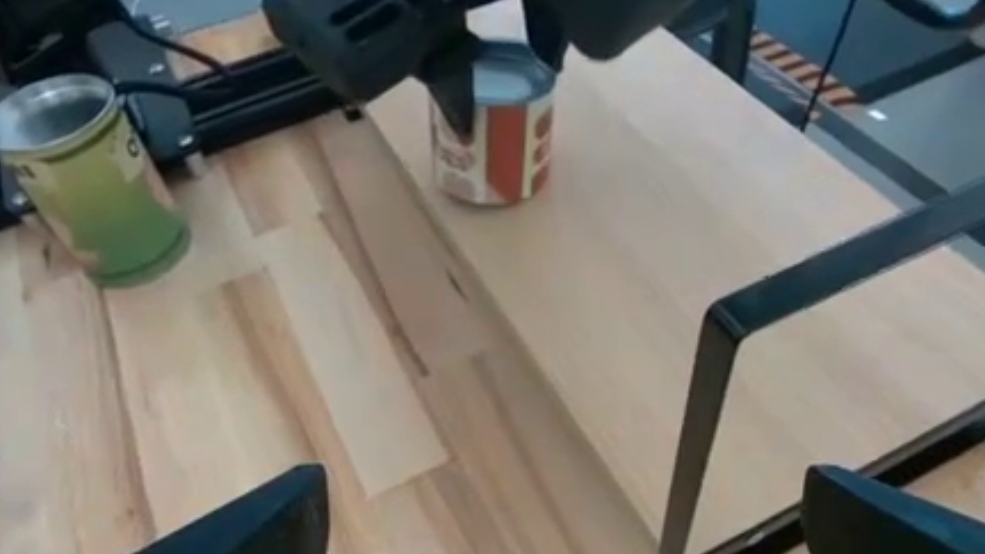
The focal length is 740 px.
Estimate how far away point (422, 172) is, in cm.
41.0
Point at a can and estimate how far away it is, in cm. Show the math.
Pixel: (64, 142)
Endpoints: (36, 211), (144, 152)
Span in the image = √((144 − 36)² + (211 − 152)²) = 123 px
Real span ≈ 6.4 cm
Distance = focal length × real span / span in the image = 740 × 6.4 / 123 = 38.5 cm
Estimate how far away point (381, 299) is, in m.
0.417
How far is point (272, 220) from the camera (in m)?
0.467
